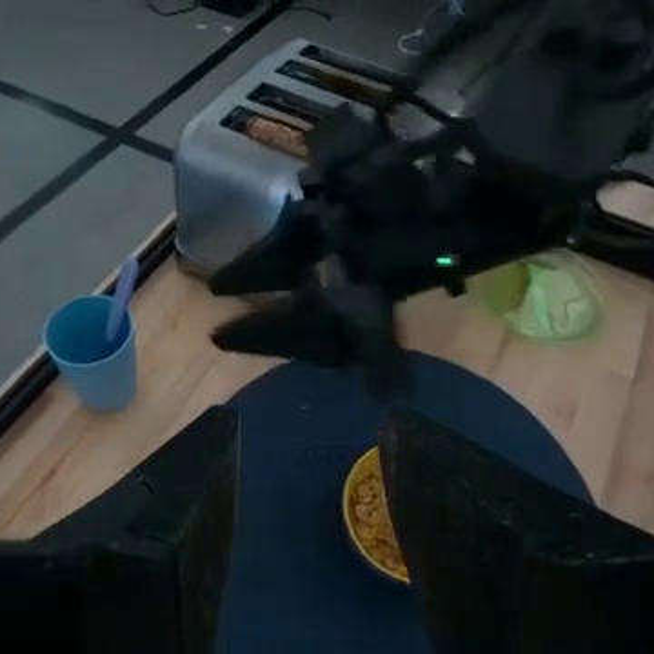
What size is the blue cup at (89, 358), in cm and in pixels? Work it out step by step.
True size: about 10.6 cm
Edges: (89, 297), (89, 407)
Size in the image = 407 - 297 = 110 px
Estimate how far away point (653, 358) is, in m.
0.651
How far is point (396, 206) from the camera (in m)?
0.296
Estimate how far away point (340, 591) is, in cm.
49.1
